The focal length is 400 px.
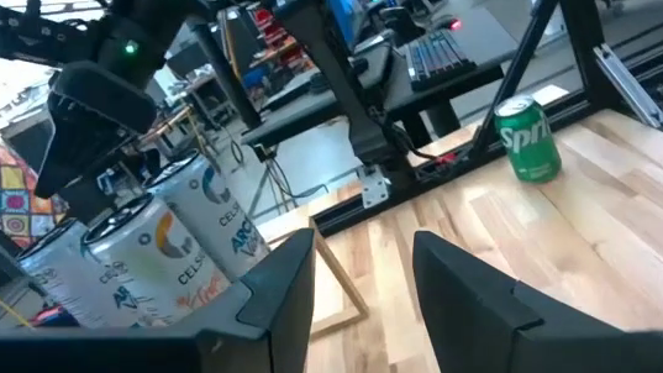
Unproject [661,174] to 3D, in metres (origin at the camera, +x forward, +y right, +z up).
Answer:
(0.500, 0.414, 0.015)

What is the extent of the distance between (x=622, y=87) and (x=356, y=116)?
40.9 cm

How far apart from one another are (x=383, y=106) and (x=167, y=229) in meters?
0.827

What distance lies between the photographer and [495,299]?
0.067m

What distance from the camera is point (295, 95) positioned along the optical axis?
128.6cm

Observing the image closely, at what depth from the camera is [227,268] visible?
13.11 inches

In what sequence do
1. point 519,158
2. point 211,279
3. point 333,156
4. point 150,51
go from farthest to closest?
point 333,156 → point 519,158 → point 150,51 → point 211,279

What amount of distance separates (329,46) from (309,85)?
0.666m

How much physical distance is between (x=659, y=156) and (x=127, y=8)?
0.645m

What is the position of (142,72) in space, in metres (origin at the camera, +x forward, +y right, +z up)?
(0.327, -0.157, 0.095)

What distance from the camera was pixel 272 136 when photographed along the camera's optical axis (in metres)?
1.181

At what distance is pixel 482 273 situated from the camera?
0.078 meters

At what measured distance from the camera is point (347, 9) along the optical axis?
1.136 m

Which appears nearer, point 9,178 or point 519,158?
point 519,158

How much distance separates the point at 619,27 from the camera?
9.403 ft

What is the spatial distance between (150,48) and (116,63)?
0.099 ft

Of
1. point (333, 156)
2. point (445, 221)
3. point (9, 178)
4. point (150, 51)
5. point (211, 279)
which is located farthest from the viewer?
point (9, 178)

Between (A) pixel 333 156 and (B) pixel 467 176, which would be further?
(A) pixel 333 156

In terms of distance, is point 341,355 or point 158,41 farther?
point 341,355

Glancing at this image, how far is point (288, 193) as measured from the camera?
1.479 meters

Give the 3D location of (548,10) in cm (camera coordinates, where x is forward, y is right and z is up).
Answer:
(60.5, 33.4, 27.1)

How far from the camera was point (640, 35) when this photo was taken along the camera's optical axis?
8.583ft

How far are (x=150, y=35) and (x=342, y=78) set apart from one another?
0.350m
